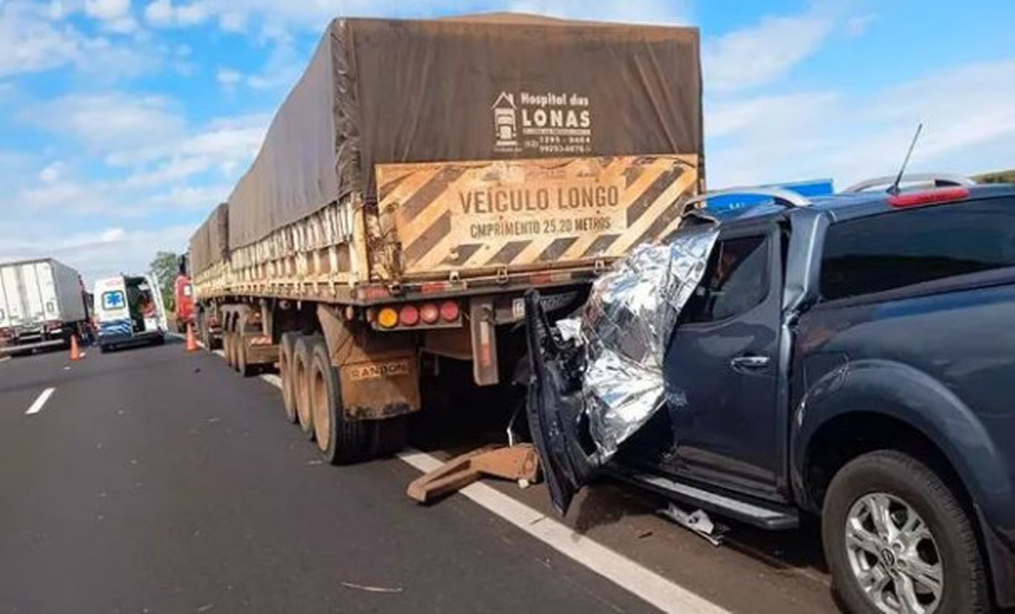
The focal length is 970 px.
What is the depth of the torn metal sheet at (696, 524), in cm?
512.5
